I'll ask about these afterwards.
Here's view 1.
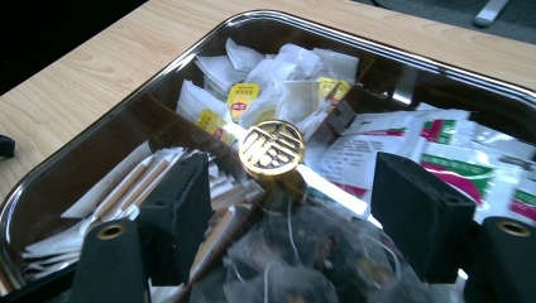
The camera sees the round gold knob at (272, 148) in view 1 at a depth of 14.0 cm.
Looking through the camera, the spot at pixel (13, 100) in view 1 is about 31.3 cm away.
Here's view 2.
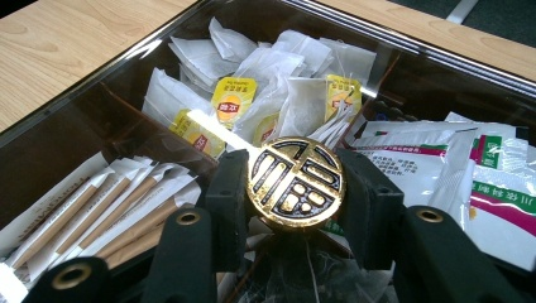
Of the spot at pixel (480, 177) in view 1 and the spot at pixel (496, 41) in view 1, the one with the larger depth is the spot at pixel (496, 41) in view 1.
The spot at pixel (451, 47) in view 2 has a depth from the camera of 25.4 cm.
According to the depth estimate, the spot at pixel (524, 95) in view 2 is 14.1 cm from the camera.
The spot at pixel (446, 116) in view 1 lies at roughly 17.6 cm from the camera.
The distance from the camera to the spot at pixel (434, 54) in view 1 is 27.5 cm.
